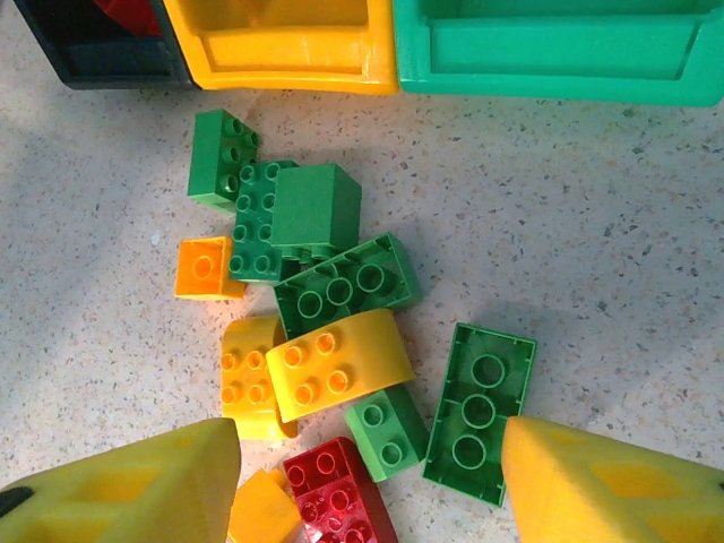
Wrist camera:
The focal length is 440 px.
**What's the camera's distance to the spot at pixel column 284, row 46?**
21 cm.

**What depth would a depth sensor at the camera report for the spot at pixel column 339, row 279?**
20 cm.

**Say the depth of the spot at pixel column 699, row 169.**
18 cm.

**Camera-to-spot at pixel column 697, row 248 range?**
17 cm.

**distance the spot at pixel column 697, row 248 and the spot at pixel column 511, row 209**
7 cm.

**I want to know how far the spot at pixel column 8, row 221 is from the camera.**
34 cm.

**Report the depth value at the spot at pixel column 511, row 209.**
20 cm.

